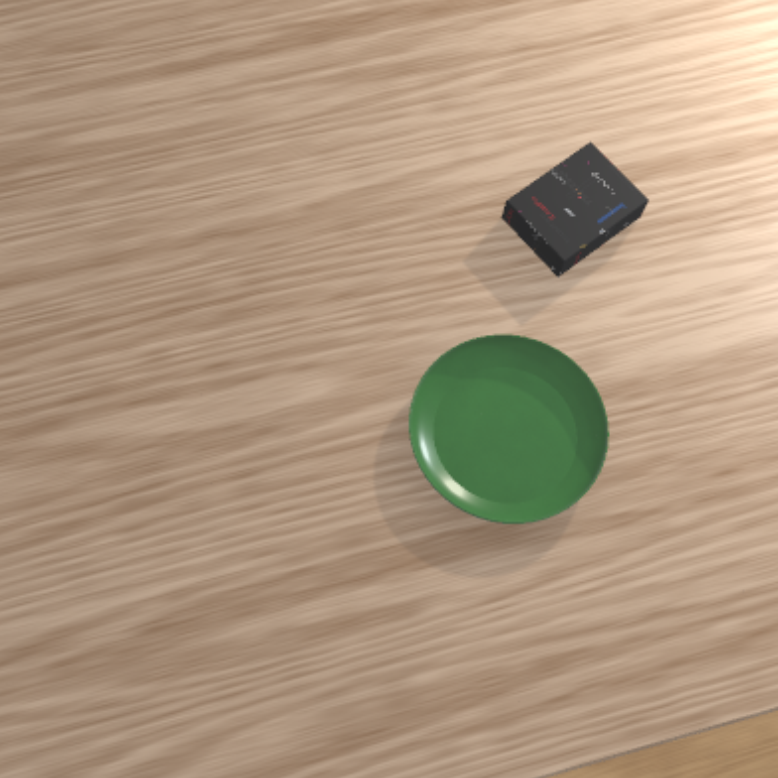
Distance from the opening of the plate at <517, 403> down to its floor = 2.0 cm
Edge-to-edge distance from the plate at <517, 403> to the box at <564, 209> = 7.8 cm
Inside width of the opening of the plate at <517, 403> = 16.8 cm
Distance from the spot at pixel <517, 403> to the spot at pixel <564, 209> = 18.7 cm
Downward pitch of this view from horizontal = 68 deg
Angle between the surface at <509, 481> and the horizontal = 0 deg
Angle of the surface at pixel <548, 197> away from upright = 90 deg
